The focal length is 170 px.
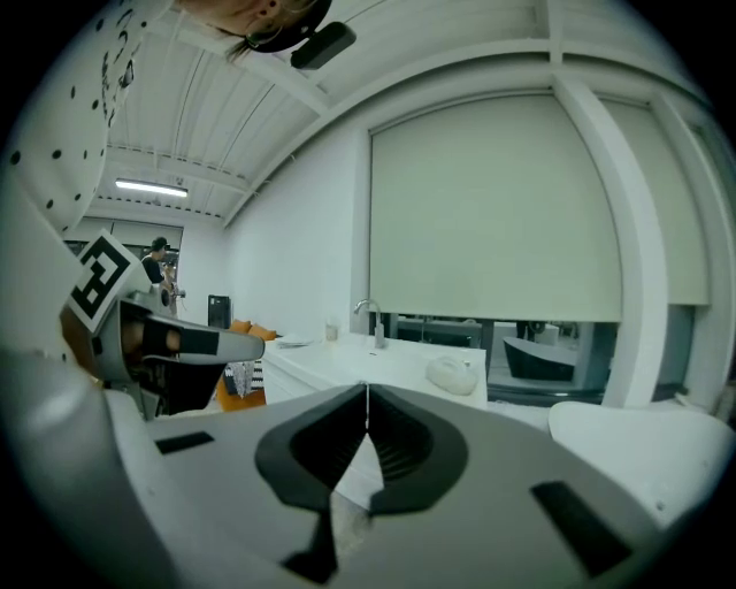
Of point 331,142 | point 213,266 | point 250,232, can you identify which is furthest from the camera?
point 213,266

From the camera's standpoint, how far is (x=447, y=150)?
31.78 inches

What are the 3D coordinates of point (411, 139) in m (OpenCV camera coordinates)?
(0.258, -1.081, 0.927)

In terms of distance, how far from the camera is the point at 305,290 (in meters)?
1.236

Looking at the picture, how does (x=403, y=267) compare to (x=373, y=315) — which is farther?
(x=373, y=315)

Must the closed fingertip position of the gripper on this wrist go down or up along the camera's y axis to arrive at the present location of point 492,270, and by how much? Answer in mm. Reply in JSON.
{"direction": "up", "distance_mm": 185}

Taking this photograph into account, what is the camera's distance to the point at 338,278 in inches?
41.59

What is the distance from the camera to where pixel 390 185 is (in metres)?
1.034

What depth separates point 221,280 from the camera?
272.1 centimetres

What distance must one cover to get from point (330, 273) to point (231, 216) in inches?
114.76

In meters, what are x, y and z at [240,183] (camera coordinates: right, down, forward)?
(-1.796, -1.556, 1.760)

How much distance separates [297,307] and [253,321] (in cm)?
101.0

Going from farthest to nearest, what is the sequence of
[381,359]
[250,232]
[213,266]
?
[213,266]
[250,232]
[381,359]

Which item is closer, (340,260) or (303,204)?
(340,260)

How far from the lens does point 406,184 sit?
38.24 inches

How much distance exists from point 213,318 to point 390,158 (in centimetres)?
329.2

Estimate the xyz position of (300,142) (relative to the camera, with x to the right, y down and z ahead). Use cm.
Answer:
(-68.5, -147.4, 123.9)

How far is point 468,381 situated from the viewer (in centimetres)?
42.5

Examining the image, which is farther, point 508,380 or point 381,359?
point 508,380

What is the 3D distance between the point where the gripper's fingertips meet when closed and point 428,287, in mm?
887

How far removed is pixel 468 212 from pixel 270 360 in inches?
46.40

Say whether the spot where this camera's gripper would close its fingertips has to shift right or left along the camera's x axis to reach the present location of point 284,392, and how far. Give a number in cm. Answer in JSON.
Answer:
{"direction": "left", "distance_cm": 36.9}

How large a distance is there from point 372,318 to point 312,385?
2.228ft

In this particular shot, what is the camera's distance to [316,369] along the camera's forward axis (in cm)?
58.5

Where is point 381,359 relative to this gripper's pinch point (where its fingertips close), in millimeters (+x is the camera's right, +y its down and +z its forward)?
(42, 219, 634)

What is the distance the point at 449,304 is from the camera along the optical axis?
87.0cm

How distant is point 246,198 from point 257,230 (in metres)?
0.815
